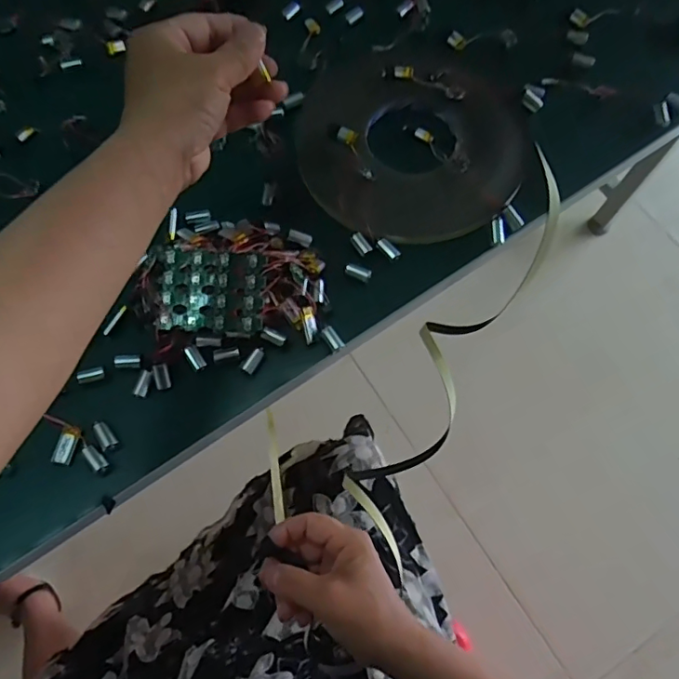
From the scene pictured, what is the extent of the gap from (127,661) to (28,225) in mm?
572

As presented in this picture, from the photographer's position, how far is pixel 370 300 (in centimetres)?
41.0

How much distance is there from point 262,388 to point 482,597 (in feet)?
2.76

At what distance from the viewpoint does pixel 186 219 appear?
16.53 inches

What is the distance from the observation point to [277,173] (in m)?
0.43

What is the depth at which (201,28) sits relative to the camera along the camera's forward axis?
1.003ft

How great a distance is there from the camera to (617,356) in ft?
4.40

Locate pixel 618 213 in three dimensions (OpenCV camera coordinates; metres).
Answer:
(0.627, -0.284, 1.201)

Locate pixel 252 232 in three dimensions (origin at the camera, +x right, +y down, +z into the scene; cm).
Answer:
(-6.6, -8.2, 40.8)

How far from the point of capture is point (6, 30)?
1.648ft

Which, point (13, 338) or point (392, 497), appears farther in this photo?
point (392, 497)

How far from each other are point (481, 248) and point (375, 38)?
233mm

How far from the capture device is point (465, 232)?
0.41 meters

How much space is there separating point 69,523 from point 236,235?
230 mm

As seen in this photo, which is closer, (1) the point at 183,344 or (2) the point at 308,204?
(1) the point at 183,344

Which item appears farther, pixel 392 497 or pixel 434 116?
pixel 392 497

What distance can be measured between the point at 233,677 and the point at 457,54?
605 millimetres

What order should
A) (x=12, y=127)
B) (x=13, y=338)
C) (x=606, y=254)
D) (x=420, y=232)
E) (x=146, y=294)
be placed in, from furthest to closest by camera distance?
(x=606, y=254), (x=12, y=127), (x=420, y=232), (x=146, y=294), (x=13, y=338)

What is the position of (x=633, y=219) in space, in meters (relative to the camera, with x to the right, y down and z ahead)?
(0.658, -0.267, 1.194)

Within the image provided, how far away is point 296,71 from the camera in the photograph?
1.561 feet

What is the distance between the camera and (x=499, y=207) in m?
0.42

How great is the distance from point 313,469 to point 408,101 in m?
0.42

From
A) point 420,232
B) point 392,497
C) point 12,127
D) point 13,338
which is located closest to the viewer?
point 13,338
